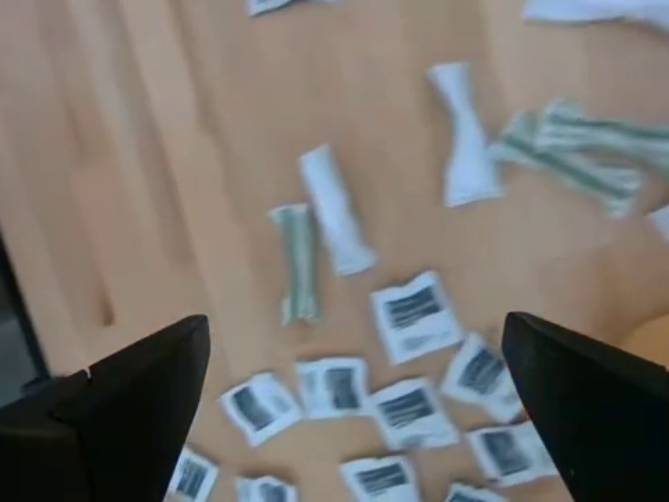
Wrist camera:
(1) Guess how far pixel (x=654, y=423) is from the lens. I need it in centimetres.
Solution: Approximately 6.7 cm.
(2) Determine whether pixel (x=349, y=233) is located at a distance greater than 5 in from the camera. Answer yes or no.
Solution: yes
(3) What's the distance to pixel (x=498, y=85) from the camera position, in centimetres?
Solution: Somewhere near 27.3 cm.
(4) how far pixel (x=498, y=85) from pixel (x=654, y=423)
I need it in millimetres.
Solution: Somewhere around 246 mm.
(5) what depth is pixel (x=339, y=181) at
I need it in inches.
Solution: The camera is 12.0 in from pixel (x=339, y=181).
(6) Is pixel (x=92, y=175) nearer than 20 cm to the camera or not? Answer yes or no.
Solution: no
